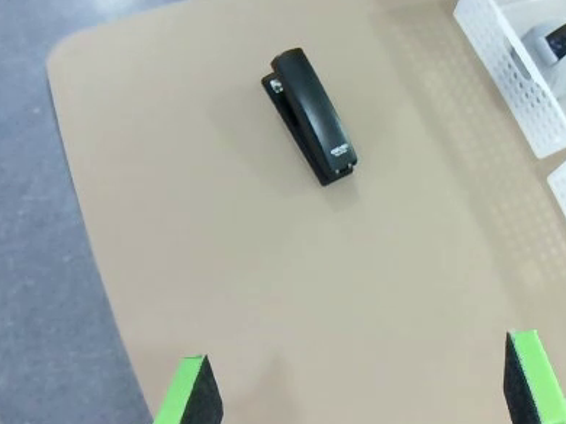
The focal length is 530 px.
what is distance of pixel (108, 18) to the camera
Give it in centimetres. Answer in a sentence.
The camera is 154.6 centimeters from pixel (108, 18).

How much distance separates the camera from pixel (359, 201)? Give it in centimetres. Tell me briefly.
Somewhere near 46.8 centimeters.

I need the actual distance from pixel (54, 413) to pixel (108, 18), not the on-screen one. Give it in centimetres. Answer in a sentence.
They're about 118.1 centimeters apart.

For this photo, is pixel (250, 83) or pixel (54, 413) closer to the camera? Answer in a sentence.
Pixel (250, 83) is nearer.

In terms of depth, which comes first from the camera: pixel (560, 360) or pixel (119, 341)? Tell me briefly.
Pixel (560, 360), it seems.

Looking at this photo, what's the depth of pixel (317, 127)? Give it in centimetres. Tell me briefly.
43.3 centimeters.

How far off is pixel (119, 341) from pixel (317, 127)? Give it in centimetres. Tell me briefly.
approx 103.1 centimeters

